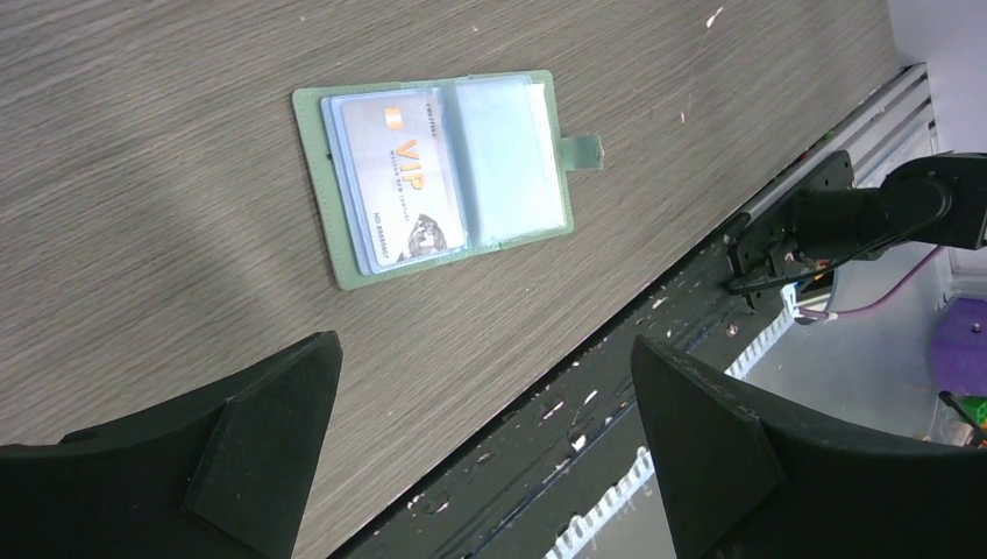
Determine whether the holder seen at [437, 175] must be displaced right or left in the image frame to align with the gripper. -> right
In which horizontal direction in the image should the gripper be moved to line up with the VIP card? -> left
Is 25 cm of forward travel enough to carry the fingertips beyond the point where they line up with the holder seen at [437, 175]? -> Yes
